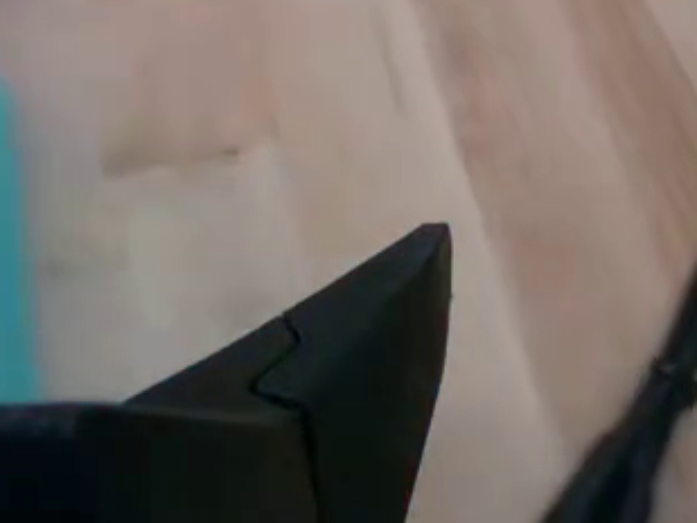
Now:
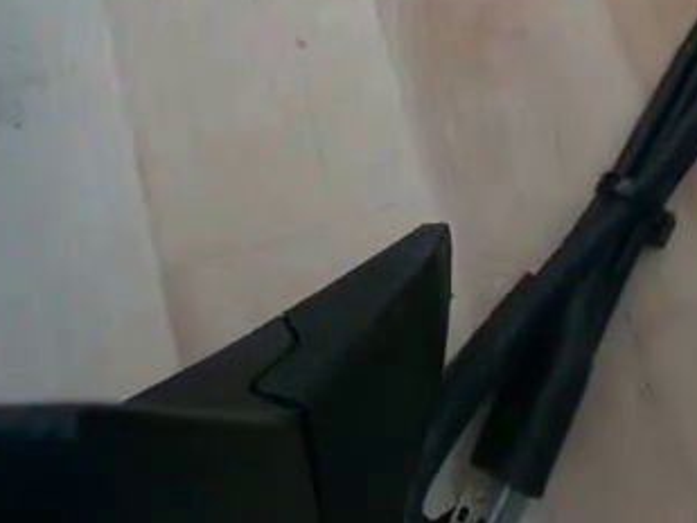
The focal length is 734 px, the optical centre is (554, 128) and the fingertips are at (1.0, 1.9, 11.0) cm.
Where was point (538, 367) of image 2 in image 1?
[618, 502]
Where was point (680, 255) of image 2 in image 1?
out of view
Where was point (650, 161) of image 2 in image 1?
[685, 346]
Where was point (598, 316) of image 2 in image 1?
[653, 460]
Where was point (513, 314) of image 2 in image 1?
[600, 464]
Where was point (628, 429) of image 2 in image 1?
out of view
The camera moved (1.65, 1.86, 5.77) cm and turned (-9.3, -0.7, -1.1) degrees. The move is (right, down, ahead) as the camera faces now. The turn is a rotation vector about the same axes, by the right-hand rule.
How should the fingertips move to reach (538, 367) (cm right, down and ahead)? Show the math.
In image 1: (618, 502)
Lens distortion: small
With the camera's turn undone = (618, 502) rotated by (9.3, 0.7, 1.1) degrees = (617, 364)
Disparity in x = 617 − 538 = 79 px
Pixels from centre = 617 − 554 = 63 px
Depth = (focal length × move right − pixels from centre × move ahead) / disparity = (734 × 1.65 − 63 × 5.77) / 79 = (1211.1 − 363.51) / 79 = 847.59 / 79 = 10.7 cm
Right of the camera = (x − centre x) × depth / focal length = (538 − 554) × 10.7 / 734 = -0.2 cm
Down from the camera = (y − centre y) × depth / focal length = (367 − 128) × 10.7 / 734 = 3.5 cm
Offset = (right, down, depth) − fingertips = (-0.2, 3.5, 10.7) − (1.0, 1.9, 11.0) = (-1.2, 1.6, -0.3) cm
Between the fingers? maybe
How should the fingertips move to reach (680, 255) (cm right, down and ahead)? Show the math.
In image 1: out of view, so can't triangulate
Depth ≈ 13.0 cm
Right of the camera = (x − centre x) × depth / focal length = (680 − 554) × 13.0 / 734 = 2.2 cm
Down from the camera = (y − centre y) × depth / focal length = (255 − 128) × 13.0 / 734 = 2.2 cm
Offset = (right, down, depth) − fingertips = (2.2, 2.2, 13.0) − (1.0, 1.9, 11.0) = (1.2, 0.3, 2.0) cm
Between the fingers? no
